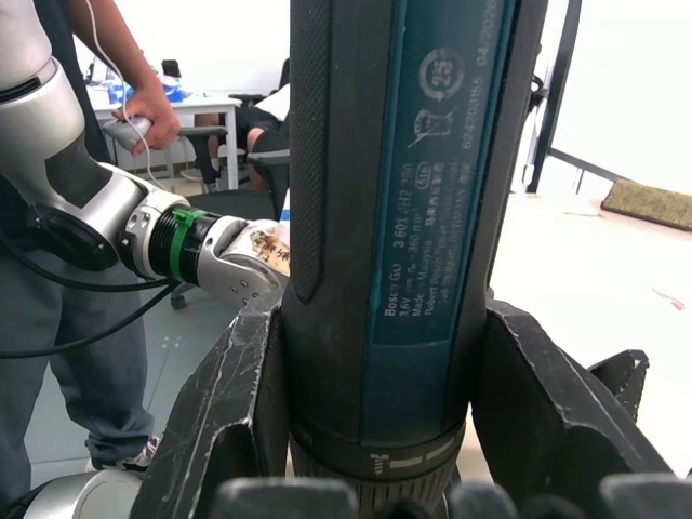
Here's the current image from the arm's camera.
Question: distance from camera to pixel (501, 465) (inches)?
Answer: 2.9 in.

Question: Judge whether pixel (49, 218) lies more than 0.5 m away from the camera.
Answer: No.

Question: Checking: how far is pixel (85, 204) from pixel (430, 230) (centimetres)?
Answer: 30.4 cm.

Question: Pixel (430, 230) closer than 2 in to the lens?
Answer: No.

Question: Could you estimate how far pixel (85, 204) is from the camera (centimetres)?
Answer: 29.2 cm.

